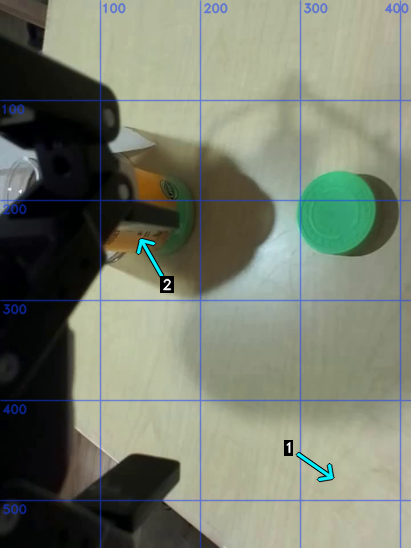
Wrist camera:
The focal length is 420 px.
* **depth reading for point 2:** 42.8 centimetres.
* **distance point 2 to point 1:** 28.1 centimetres.
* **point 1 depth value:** 36.5 centimetres.
